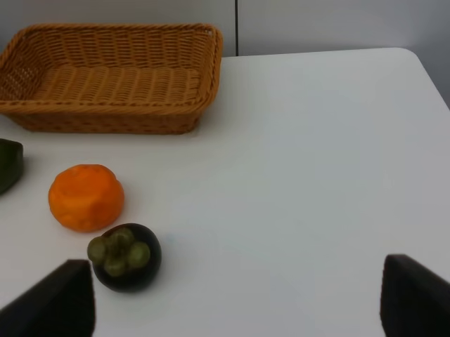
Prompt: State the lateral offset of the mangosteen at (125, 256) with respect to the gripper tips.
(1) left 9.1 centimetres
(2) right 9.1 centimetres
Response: 1

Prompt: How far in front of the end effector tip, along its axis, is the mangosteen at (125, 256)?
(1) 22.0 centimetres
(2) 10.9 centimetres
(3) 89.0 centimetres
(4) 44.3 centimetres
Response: 1

